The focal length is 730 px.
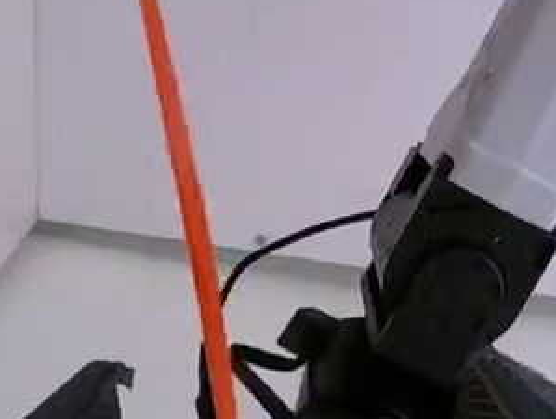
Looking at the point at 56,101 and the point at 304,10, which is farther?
the point at 56,101

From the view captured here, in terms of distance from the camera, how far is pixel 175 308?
0.903 metres

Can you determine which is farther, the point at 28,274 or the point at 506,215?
the point at 28,274

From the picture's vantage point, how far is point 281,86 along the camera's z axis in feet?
2.853

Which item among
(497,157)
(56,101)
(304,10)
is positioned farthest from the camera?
(56,101)

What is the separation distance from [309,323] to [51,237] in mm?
710

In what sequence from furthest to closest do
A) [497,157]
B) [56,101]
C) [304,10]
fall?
1. [56,101]
2. [304,10]
3. [497,157]

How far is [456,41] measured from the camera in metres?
0.825

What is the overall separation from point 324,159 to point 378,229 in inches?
23.18

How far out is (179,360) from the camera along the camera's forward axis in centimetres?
83.5

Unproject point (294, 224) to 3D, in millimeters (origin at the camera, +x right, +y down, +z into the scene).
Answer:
(22, 18, 966)

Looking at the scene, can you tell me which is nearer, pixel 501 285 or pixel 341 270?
pixel 501 285

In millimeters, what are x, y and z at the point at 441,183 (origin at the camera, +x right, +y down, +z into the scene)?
(63, -10, 280)

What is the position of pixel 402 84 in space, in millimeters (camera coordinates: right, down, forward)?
(148, -148, 857)

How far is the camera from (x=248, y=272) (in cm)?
98.4

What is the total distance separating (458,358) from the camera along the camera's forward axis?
293 mm

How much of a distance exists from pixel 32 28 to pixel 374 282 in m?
0.652

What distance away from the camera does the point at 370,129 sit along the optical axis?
88.9 cm

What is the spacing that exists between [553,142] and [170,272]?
2.415 ft

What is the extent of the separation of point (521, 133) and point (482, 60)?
3.9 centimetres

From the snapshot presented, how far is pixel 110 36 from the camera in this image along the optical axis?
0.854 m

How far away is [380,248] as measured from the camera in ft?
1.025

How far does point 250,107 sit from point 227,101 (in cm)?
2.8
